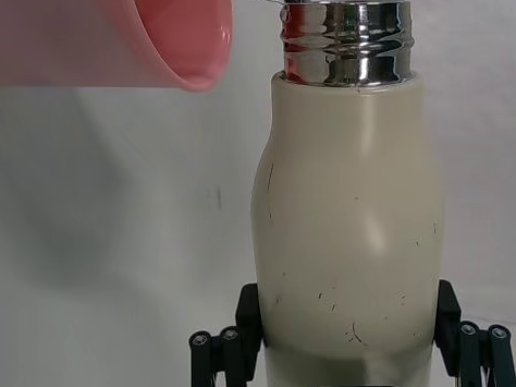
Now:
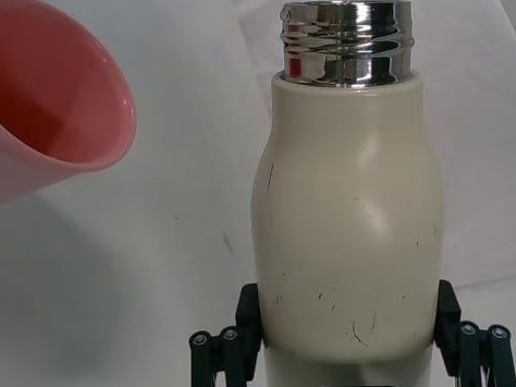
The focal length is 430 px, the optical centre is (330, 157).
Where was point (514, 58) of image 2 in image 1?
out of view
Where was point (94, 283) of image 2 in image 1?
[100, 198]
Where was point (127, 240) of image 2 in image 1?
[140, 164]
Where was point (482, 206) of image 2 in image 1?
[454, 240]
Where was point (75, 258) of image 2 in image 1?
[91, 167]
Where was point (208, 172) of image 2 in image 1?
[222, 121]
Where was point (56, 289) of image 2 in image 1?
[66, 192]
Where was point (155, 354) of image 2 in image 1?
[133, 289]
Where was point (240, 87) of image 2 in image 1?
[268, 46]
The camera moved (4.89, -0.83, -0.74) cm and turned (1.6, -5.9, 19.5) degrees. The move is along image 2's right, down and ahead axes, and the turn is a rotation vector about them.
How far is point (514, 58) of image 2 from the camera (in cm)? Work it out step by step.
Same point in image 1: out of view, so can't triangulate
Depth by eye ≈ 50.5 cm
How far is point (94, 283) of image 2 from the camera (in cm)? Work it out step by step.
Same point in image 1: (100, 198)
Lens distortion: small
Without the rotation = (100, 198) rotated by (-1.6, 5.9, -19.5) degrees = (180, 272)
Parallax in x = 180 − 94 = 86 px
Pixels from centre = 180 − 330 = -150 px
Depth = (focal length × move right − pixels from centre × move ahead) / parallax = (430 × 4.89 − (-150) × (-0.74)) / 86 = (2102.7 − 111) / 86 = 1991.7 / 86 = 23.2 cm
